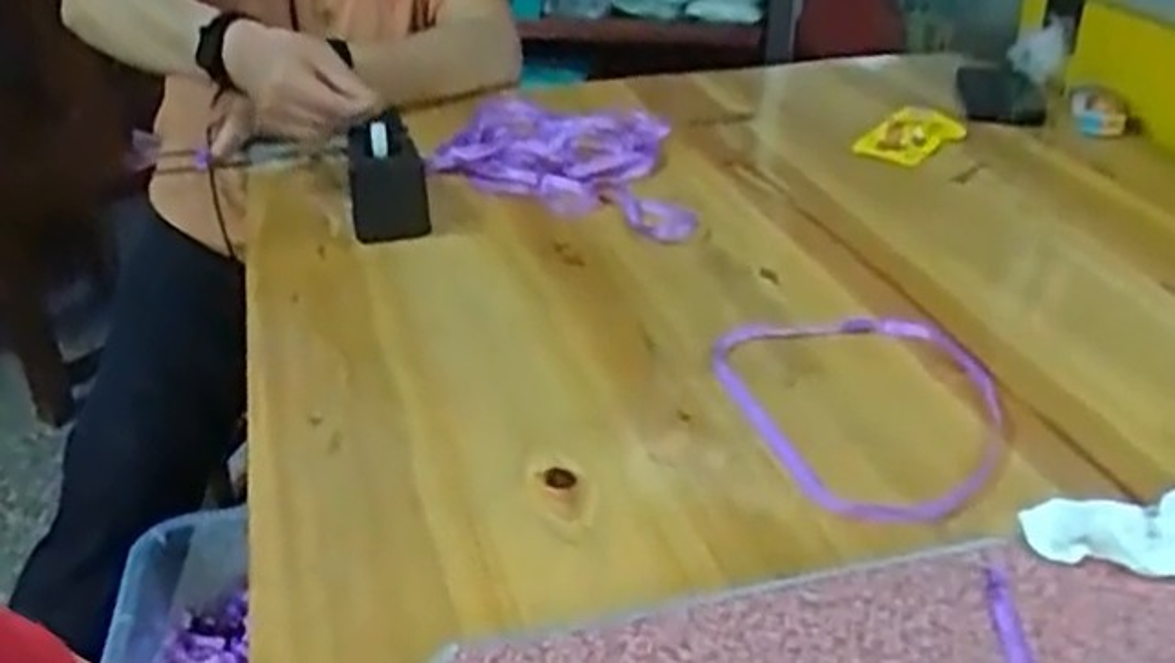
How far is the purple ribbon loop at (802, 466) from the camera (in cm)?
70.6
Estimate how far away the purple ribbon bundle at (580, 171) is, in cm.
108.8
